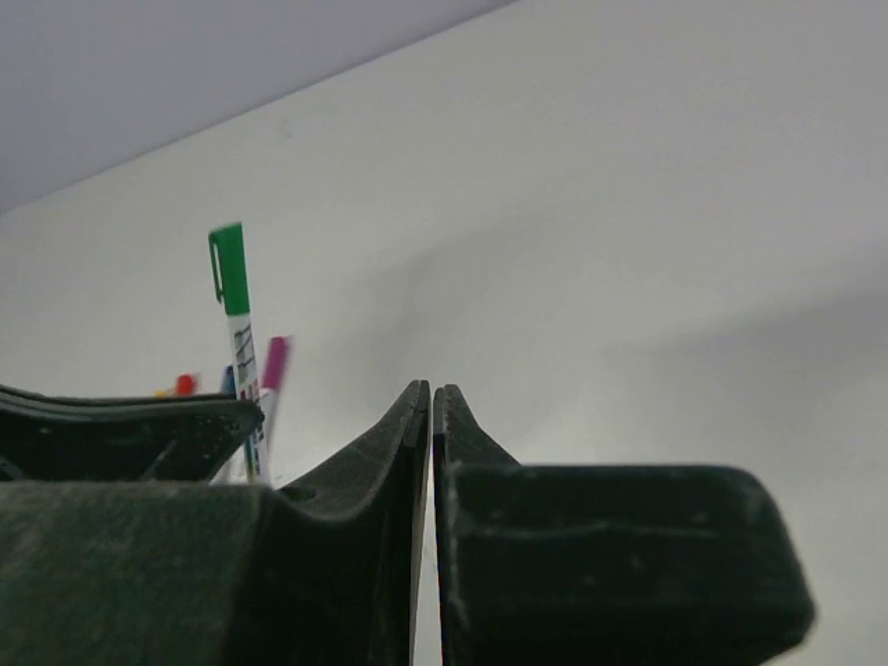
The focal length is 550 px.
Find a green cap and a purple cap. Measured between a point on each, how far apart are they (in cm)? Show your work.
Green cap: at (226, 242), depth ≈ 24.2 cm
Purple cap: at (279, 346), depth ≈ 40.8 cm
Gap in the image plane ≈ 5.9 cm
Depth gap = 40.8 - 24.2 = 16.6 cm
Total distance = √(gap in the image plane² + depth gap²) = √(5.9² + 16.6²) = 17.6 cm
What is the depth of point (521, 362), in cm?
33.4
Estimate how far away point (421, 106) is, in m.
0.493
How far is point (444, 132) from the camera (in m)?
0.464
